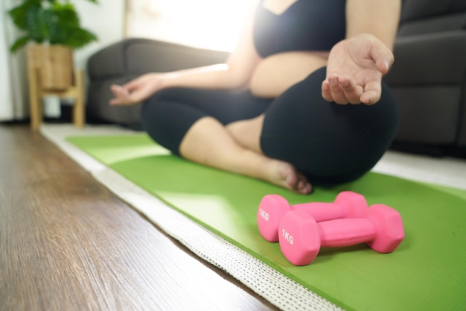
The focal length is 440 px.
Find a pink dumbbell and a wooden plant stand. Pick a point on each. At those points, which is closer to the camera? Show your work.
Pink dumbbell: pixel (339, 233), depth ≈ 65.9 cm
Wooden plant stand: pixel (53, 81), depth ≈ 259.1 cm
Compare the depths: 65.9 < 259.1
Closer: pink dumbbell
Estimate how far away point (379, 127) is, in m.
0.886
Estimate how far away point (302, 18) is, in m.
1.035
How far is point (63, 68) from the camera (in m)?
2.606
